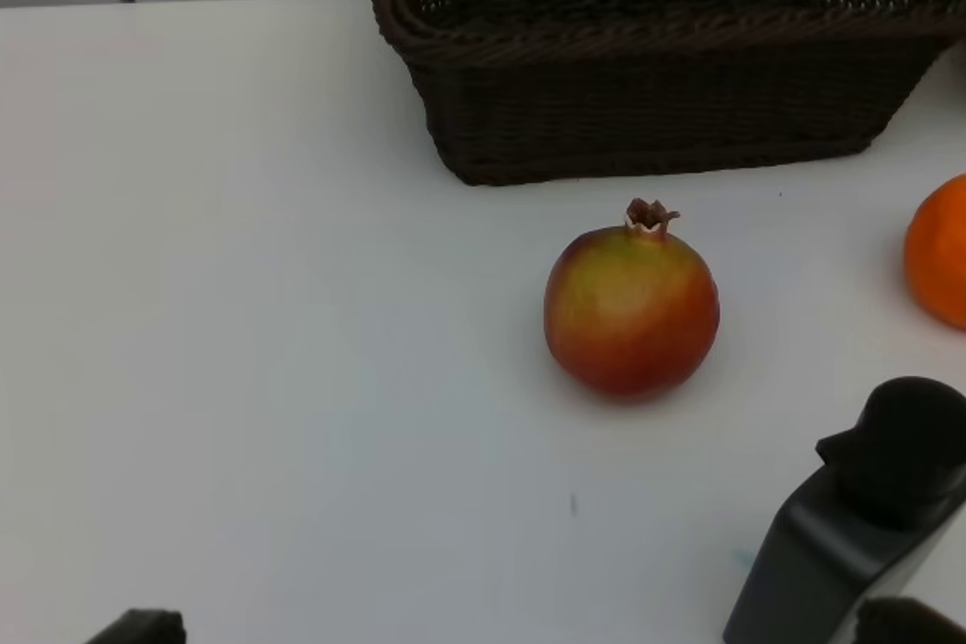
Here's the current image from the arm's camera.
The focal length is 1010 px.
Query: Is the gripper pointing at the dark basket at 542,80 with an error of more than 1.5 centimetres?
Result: Yes
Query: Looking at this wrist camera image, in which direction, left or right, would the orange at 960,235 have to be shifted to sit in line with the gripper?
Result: Left
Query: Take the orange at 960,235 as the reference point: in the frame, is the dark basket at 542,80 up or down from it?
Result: Up
